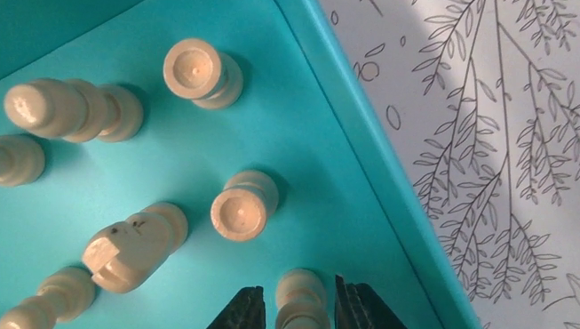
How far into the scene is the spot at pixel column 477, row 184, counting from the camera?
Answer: 123 mm
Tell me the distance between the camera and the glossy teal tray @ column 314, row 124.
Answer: 119 mm
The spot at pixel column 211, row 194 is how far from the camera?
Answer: 121 mm
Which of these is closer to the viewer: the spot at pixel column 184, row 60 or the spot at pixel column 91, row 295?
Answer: the spot at pixel column 184, row 60
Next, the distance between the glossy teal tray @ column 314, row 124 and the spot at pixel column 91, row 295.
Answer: 89 mm
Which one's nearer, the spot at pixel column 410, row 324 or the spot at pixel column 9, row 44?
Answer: the spot at pixel column 9, row 44
